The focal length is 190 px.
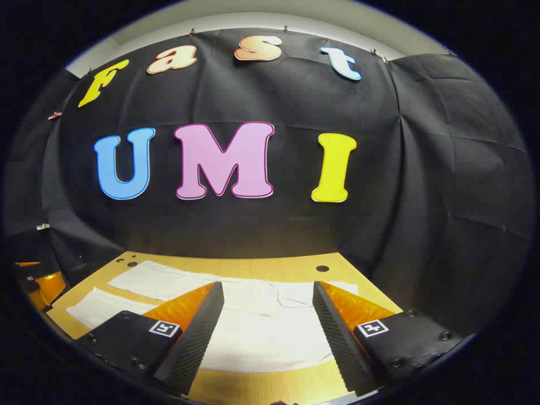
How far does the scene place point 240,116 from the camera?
59.0 centimetres

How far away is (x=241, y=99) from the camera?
57.2cm

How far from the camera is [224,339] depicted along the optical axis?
0.944 ft

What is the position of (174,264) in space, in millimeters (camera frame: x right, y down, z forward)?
(-422, 310, 670)

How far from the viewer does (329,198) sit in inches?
28.07

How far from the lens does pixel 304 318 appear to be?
0.380 meters

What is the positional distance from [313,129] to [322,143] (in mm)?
73

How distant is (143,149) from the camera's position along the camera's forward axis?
1.932ft

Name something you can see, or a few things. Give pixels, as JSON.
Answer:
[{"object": "table", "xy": [267, 388]}]

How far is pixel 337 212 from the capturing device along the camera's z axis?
0.746 m

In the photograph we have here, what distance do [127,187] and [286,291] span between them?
2.656 ft

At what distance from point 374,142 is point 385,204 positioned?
0.345 m

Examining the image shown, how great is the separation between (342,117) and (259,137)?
14.64 inches

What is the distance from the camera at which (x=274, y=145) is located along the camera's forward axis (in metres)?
0.640

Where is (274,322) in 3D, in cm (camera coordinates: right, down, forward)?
(1.3, 35.0, 36.8)
